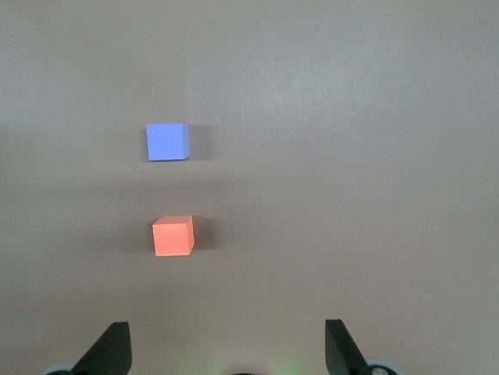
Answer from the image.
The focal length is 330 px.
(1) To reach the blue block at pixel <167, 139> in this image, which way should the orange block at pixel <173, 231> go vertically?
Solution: Up
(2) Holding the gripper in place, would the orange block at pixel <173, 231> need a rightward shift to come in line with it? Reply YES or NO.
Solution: YES
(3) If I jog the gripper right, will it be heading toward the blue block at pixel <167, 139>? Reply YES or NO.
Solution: NO
